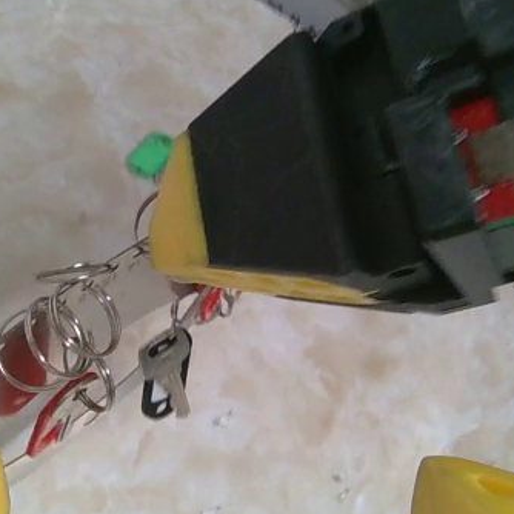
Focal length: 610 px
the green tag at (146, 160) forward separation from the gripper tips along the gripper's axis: 0.350 meters
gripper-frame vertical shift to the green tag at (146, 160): 0.053 meters down
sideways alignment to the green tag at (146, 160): 0.046 meters left
